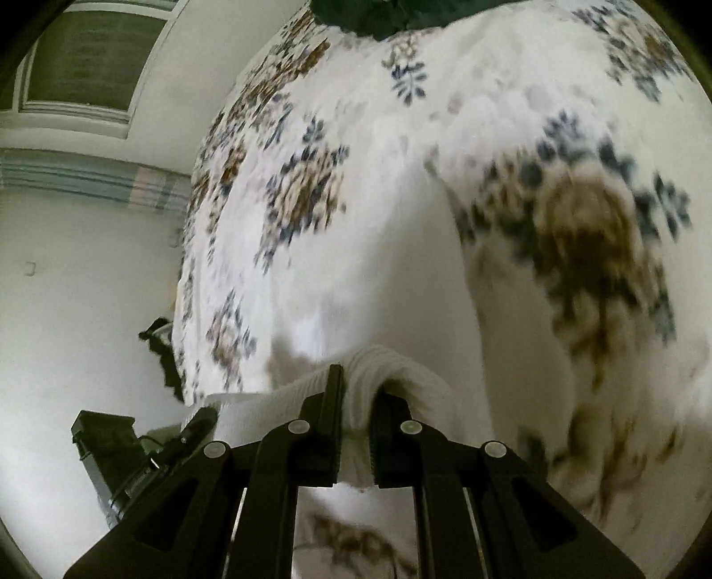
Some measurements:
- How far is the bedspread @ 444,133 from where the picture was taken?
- 249 mm
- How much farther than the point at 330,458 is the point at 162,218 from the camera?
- 1454 mm
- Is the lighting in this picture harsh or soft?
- Soft and fairly dim.
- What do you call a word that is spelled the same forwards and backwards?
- It is called a palindrome.
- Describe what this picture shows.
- A black gripper is at a piece of white ribbed fabric over a bed with pale, flower-patterned bedding, with a wall and part of a window to the left.
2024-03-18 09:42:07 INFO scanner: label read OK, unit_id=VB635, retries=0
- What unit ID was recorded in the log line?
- The recorded unit ID was VB635.
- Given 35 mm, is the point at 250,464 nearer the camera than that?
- no
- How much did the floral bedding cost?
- The photo can't show what the bedding cost.
